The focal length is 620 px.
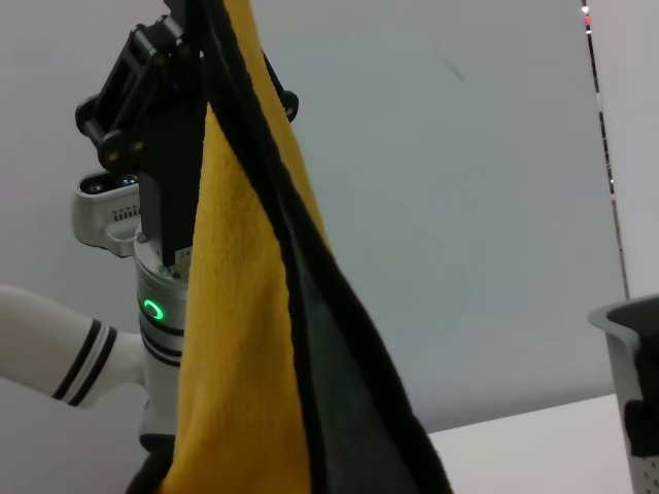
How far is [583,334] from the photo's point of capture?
0.779m

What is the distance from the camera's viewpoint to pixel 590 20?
725 mm

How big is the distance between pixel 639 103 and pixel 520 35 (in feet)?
0.502

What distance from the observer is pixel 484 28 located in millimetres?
722

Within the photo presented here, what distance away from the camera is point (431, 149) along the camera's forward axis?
733 mm

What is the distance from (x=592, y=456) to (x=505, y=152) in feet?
1.136

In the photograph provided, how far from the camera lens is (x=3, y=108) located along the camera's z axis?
2.243 ft

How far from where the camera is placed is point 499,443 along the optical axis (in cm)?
68.4

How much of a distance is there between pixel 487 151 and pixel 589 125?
12.7 cm

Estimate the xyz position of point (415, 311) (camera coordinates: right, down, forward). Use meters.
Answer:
(0.096, 0.076, 0.754)

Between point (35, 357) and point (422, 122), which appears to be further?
point (422, 122)

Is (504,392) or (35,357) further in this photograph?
(504,392)

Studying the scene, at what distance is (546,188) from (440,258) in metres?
0.152

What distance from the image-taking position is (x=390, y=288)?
74.8 centimetres

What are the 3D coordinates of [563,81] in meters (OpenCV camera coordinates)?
(0.267, -0.196, 0.738)

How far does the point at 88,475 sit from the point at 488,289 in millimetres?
519

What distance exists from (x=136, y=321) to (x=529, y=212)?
18.96 inches

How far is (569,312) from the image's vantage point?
0.774 metres

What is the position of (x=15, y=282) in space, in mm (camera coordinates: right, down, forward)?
(-359, 38, 705)

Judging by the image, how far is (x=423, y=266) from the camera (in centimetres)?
74.8
